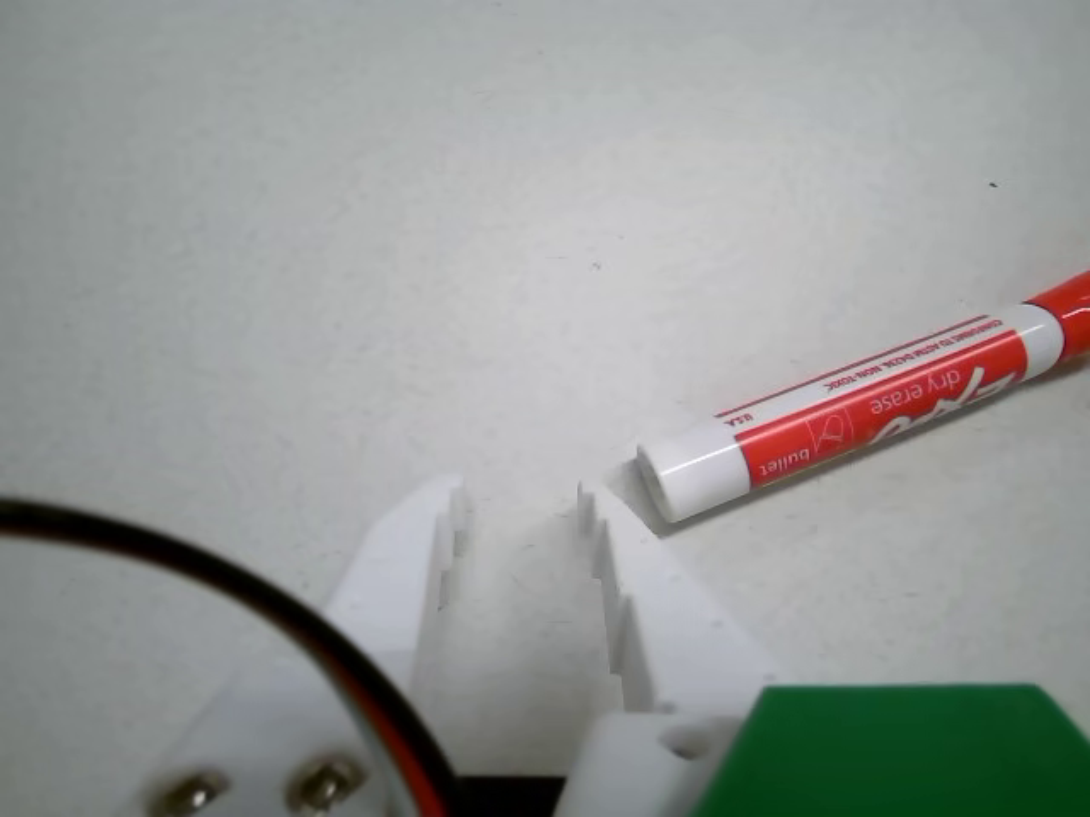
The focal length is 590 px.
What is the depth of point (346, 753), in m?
0.064
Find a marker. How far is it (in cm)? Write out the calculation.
Position in the image: (871, 416)
Edges: (860, 361), (890, 435)
Span in the image = √((890 - 860)² + (435 - 361)²) = 80 px
Real span ≈ 1.7 cm
Depth = focal length · real span / span in the image = 590 · 1.7 / 80 = 12.5 cm
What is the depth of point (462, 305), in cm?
14.0
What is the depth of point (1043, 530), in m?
0.134
